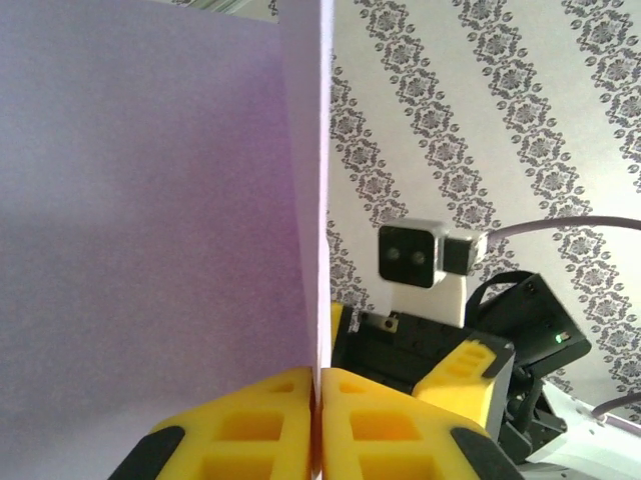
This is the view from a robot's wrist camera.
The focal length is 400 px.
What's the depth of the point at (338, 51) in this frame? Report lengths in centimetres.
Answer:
The range from the camera to the point at (338, 51) is 67.9 cm.
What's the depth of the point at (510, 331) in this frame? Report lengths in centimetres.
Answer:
The range from the camera to the point at (510, 331) is 28.8 cm.
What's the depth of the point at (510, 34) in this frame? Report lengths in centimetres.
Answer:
The range from the camera to the point at (510, 34) is 60.9 cm.
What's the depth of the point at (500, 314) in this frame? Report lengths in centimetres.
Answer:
The range from the camera to the point at (500, 314) is 29.5 cm.
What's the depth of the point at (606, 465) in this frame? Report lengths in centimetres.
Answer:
The range from the camera to the point at (606, 465) is 35.0 cm.
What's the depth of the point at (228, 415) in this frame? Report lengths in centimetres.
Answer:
The range from the camera to the point at (228, 415) is 7.0 cm.
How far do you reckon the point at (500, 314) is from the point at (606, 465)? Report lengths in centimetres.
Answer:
Measured in 3D, the distance from the point at (500, 314) to the point at (606, 465) is 19.8 cm.
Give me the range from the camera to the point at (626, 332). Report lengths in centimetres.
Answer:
In this image, the depth of the point at (626, 332) is roughly 65.6 cm.
